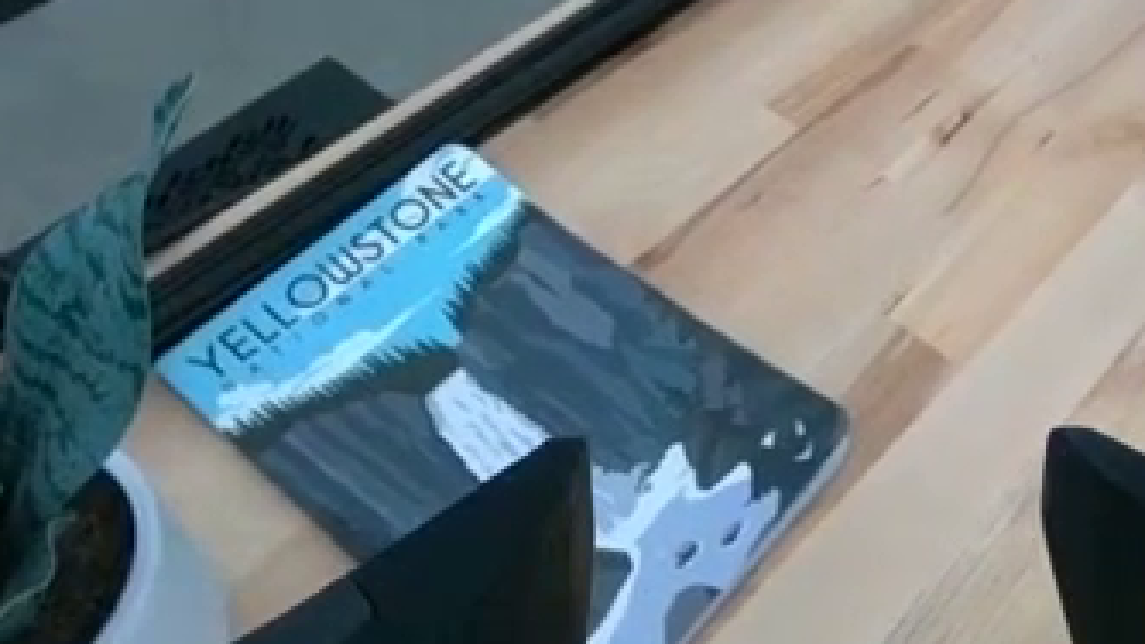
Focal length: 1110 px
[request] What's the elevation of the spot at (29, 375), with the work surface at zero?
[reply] approx. 13.8 centimeters
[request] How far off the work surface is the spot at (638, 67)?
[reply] approx. 0.0 centimeters
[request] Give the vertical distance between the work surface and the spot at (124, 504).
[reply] approx. 7.1 centimeters
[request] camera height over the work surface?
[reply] approx. 37.3 centimeters
